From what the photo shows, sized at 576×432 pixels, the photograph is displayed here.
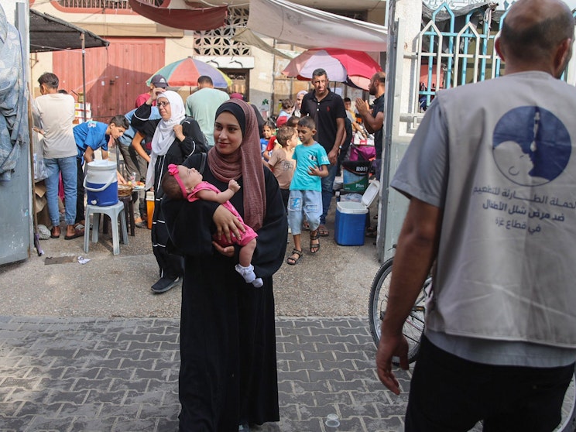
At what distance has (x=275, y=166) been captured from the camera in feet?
23.3

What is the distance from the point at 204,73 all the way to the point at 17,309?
957 cm

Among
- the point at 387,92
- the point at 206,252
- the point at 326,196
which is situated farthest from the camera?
the point at 326,196

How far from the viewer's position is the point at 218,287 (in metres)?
3.18

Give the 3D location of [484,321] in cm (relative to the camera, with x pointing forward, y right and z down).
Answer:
(185, 57, 31)

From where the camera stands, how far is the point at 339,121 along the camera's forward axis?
8.09m

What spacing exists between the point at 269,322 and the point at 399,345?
57.0 inches

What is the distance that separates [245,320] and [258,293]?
0.52ft

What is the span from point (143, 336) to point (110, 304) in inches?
33.7

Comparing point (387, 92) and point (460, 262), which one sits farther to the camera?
point (387, 92)

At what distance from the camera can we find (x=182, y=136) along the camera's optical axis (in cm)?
537

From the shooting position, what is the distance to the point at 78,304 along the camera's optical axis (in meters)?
5.58

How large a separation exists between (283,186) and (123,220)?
6.53ft

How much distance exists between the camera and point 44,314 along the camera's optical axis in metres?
5.33

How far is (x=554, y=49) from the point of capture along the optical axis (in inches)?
75.5

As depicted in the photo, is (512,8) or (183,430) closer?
(512,8)

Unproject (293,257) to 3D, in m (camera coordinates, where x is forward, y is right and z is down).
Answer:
(6.89, 0.05, 0.45)

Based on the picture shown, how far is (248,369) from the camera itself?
11.1ft

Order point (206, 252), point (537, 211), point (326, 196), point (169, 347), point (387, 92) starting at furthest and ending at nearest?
point (326, 196) > point (387, 92) > point (169, 347) > point (206, 252) > point (537, 211)

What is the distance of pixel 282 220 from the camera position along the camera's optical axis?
3.35 m

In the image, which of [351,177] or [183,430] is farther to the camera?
[351,177]

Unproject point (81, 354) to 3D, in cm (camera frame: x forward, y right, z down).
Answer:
(448, -147, 99)

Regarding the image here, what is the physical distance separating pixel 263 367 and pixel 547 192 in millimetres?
2018
